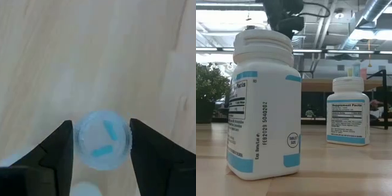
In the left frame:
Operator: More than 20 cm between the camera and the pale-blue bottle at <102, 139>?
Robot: Nope.
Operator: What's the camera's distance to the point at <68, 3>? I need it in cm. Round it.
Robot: Around 19 cm.
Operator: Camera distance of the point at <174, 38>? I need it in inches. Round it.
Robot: 13 in.
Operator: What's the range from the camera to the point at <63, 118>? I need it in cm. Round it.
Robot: Roughly 19 cm.
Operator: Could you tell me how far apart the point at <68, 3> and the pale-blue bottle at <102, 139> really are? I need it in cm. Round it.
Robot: Roughly 15 cm in a straight line.
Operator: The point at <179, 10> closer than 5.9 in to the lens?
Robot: Nope.
